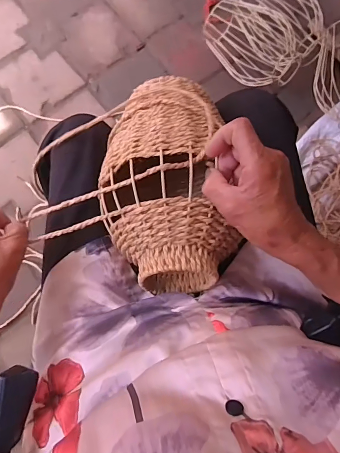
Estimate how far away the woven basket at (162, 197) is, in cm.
39.4
